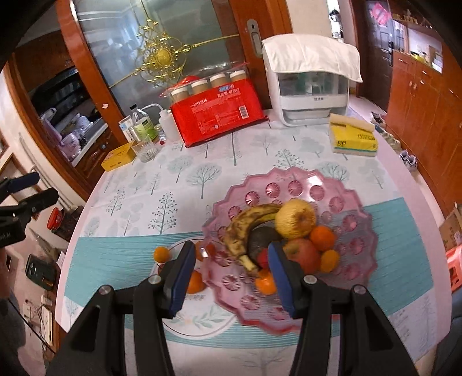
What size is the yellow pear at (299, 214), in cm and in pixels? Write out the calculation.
Physical span ~ 7.0 cm
Endpoints: (280, 235), (310, 203)
Apparent span = sqrt((310 - 280)**2 + (235 - 203)**2) = 44 px
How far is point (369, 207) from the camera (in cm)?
29.4
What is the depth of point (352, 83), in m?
2.050
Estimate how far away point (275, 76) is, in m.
0.391
